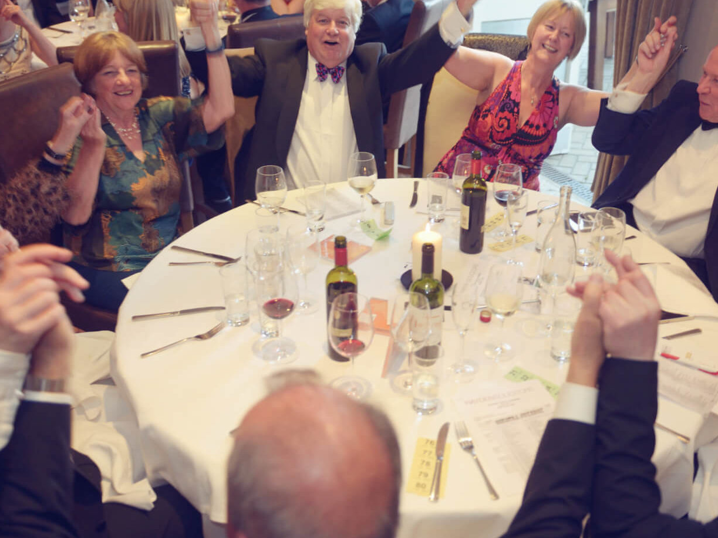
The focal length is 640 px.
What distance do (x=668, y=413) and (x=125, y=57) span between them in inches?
93.1

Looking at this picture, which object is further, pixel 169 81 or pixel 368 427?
pixel 169 81

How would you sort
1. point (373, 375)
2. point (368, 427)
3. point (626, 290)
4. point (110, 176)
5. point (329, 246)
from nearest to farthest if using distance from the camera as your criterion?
point (368, 427) → point (626, 290) → point (373, 375) → point (329, 246) → point (110, 176)

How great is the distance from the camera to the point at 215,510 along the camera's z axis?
1366mm

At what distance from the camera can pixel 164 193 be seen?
283 cm

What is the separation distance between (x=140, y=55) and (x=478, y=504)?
89.5 inches

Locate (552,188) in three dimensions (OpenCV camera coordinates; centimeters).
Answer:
(145, -60, 466)

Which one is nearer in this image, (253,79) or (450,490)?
(450,490)

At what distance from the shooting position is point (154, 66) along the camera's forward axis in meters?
3.17

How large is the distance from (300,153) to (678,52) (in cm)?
195

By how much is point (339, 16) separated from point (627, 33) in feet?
5.75

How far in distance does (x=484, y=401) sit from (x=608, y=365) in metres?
0.41

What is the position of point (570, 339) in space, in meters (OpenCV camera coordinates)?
(0.56, 0.19, 1.64)

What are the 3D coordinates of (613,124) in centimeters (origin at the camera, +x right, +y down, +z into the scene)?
(115, -66, 279)

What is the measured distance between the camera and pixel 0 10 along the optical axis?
3908mm

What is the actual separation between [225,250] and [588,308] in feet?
4.38

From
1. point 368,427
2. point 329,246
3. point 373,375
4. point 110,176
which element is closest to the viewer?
point 368,427

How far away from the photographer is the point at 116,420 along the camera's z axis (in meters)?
1.79

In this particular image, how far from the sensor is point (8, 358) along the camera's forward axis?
1109 mm

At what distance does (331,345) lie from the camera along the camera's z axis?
63.8 inches

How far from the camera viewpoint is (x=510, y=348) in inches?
65.7

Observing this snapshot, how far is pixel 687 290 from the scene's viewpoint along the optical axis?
1.93 metres
